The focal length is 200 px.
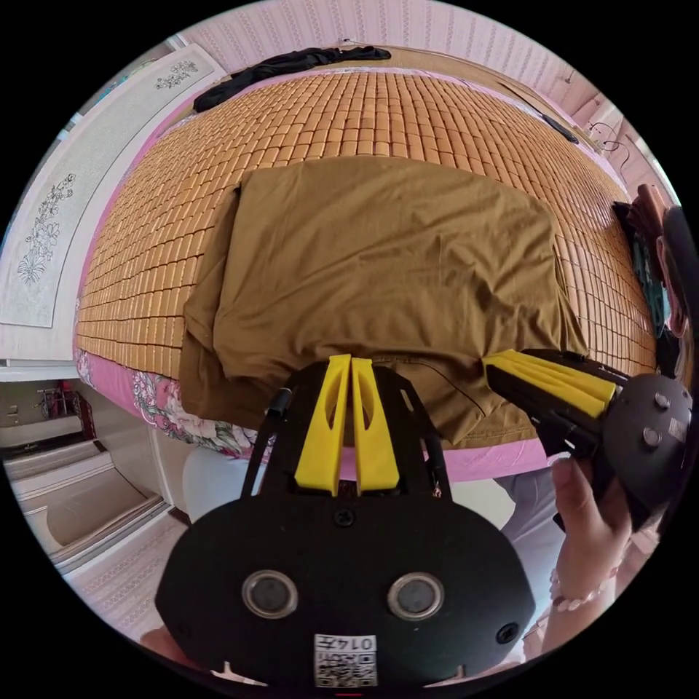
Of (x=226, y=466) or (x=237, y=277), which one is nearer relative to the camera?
(x=237, y=277)

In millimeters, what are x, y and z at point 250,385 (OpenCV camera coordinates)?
(-108, 31, 200)

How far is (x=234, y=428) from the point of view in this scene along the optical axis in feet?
0.717

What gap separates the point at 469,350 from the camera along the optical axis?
18.8 cm

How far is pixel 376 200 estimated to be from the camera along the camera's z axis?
185mm

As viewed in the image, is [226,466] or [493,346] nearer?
[493,346]

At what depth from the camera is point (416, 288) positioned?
0.192m

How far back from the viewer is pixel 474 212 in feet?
0.595

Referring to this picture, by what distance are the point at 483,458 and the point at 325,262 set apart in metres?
0.283

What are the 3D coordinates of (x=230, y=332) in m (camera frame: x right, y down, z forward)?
(-0.124, -0.024, 0.186)

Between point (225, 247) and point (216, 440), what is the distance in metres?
0.255

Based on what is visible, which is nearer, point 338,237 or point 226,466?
point 338,237

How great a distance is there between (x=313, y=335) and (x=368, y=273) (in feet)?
0.269

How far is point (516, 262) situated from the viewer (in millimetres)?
179

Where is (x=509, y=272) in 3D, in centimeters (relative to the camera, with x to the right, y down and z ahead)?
(17.8, -9.5, 18.0)

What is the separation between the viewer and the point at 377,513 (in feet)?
0.152

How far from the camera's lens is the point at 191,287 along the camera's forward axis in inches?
8.67

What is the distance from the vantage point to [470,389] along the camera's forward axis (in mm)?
186

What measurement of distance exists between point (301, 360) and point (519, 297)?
0.246 metres

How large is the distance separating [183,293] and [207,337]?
101 millimetres

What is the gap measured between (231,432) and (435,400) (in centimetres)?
24.0
